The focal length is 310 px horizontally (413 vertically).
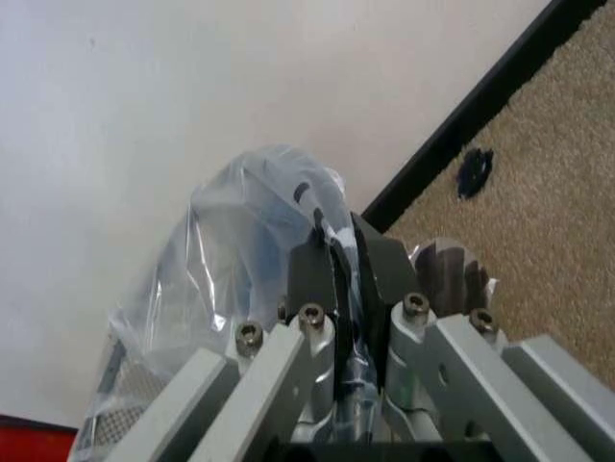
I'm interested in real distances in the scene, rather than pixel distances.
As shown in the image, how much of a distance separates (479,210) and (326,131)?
21.5cm

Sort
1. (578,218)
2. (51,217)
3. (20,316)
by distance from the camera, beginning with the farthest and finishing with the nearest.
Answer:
(20,316) > (51,217) > (578,218)

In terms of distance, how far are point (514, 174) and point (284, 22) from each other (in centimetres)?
31.0

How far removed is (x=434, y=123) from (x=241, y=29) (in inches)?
10.73

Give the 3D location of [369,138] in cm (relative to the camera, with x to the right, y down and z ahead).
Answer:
(9.0, -9.9, 43.4)

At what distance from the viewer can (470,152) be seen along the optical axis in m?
0.435

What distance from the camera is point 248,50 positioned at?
1.165ft

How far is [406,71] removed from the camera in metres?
0.391

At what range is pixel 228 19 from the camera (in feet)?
1.103

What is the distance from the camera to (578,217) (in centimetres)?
32.4

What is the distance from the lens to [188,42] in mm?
343

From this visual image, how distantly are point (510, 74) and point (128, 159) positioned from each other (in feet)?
1.653

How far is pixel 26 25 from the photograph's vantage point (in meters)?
0.315

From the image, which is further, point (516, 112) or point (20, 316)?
point (20, 316)

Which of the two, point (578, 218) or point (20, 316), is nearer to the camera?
point (578, 218)

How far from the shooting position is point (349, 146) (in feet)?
1.437

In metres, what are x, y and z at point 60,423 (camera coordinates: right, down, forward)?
(-0.587, 0.341, 0.740)

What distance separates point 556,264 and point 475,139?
0.549ft

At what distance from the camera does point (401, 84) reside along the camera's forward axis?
0.398 m

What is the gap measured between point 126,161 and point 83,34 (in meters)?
0.118

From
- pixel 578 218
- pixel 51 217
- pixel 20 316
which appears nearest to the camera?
pixel 578 218

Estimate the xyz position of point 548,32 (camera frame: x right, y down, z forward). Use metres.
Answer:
(0.298, -0.184, 0.378)
